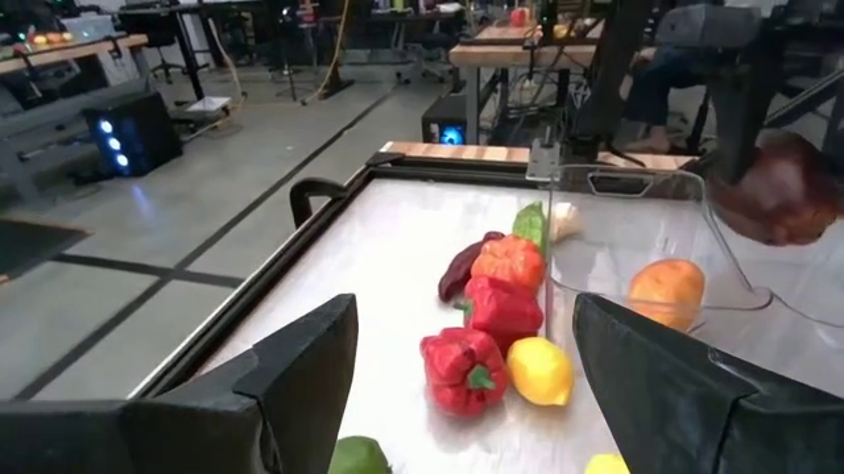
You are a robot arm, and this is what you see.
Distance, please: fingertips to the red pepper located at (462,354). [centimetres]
About 24.7 cm.
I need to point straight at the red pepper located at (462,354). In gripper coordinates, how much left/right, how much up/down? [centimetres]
Right by 1.8 cm, down by 14.9 cm.
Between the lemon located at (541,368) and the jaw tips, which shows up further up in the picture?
The jaw tips.
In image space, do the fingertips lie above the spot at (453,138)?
No.
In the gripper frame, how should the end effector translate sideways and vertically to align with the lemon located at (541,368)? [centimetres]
Right by 8.5 cm, down by 16.5 cm.
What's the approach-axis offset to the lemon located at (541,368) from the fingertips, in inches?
About 7.9 in.
